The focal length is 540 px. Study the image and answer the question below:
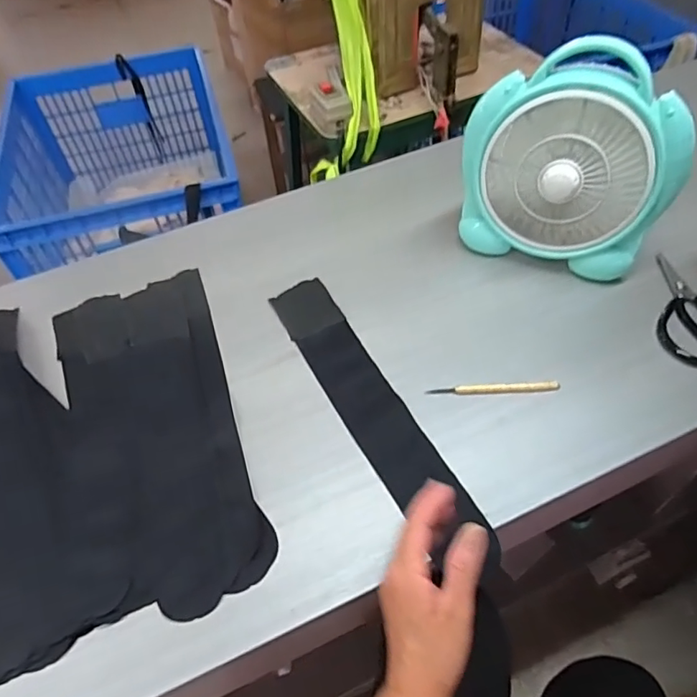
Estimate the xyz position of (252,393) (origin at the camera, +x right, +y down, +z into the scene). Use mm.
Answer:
(-112, 53, 620)

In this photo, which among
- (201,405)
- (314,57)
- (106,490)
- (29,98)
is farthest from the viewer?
(29,98)

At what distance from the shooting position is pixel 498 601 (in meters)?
1.05

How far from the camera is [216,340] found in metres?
0.68

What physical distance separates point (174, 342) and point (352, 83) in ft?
1.80

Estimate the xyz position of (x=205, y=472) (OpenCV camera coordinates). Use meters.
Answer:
(-0.149, 0.130, 0.550)

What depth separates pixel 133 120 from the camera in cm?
183.6

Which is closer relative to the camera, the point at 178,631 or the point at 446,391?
the point at 178,631

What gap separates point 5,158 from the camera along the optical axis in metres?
1.47

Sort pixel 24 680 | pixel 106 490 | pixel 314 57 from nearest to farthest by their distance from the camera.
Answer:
pixel 24 680 → pixel 106 490 → pixel 314 57

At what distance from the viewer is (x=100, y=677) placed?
1.448 feet

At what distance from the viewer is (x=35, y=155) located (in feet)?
5.56

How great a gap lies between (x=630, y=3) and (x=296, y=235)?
1.43 meters

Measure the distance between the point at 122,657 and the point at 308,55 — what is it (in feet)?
3.61

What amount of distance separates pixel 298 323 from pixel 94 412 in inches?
10.27

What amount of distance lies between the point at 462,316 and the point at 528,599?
0.71 meters

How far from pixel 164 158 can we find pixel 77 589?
5.744 feet

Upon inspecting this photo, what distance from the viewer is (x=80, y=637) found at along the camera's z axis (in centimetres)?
46.0

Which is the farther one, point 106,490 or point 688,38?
point 688,38

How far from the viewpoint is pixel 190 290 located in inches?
28.63

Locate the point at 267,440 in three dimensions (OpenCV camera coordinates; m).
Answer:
(-0.088, 0.101, 0.579)

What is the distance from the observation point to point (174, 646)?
45.9 centimetres

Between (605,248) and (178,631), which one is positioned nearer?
(178,631)
